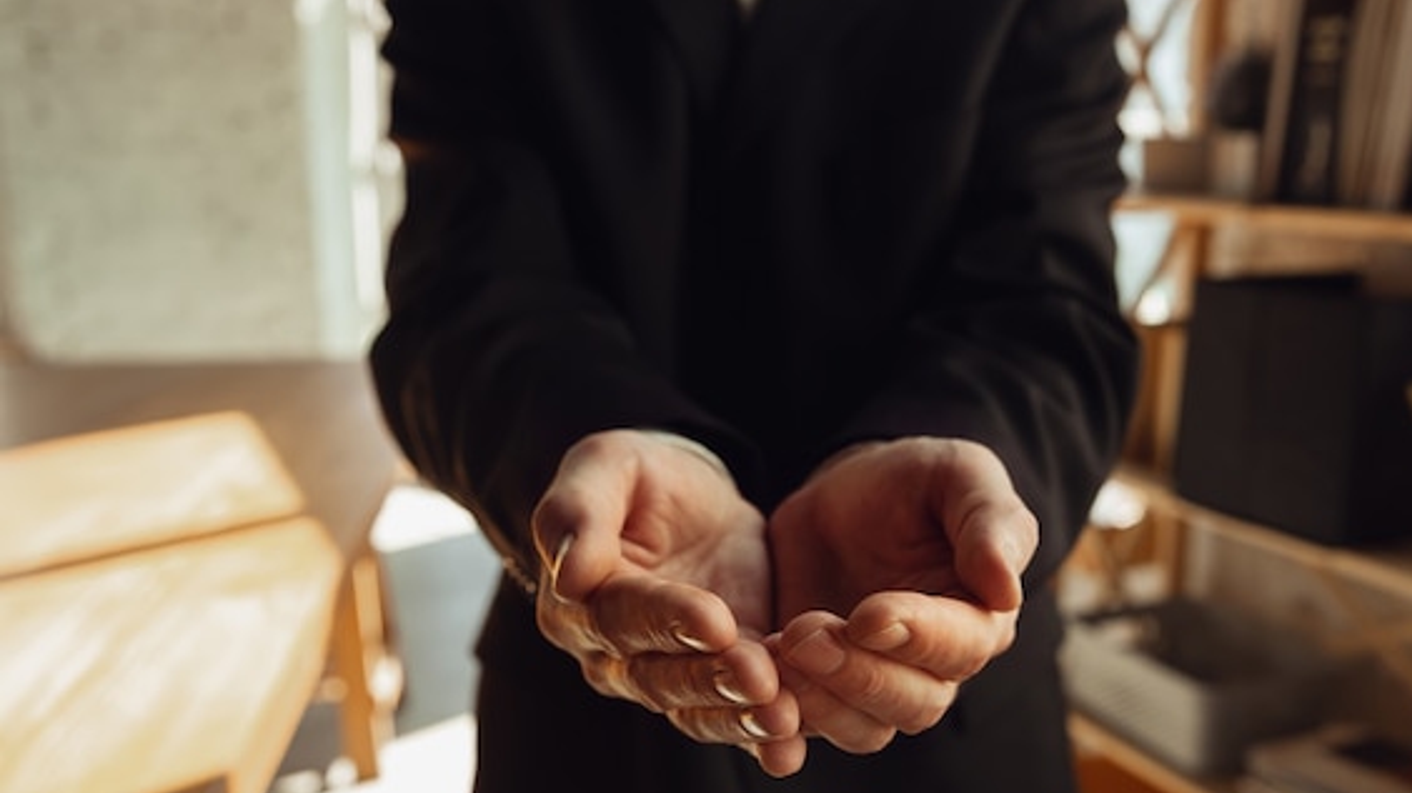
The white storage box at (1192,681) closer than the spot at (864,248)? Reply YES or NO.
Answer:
NO.
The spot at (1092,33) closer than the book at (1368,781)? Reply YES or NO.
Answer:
YES.
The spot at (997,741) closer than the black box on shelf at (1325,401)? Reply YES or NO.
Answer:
YES.
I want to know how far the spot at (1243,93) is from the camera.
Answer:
Somewhere near 231.5 centimeters.
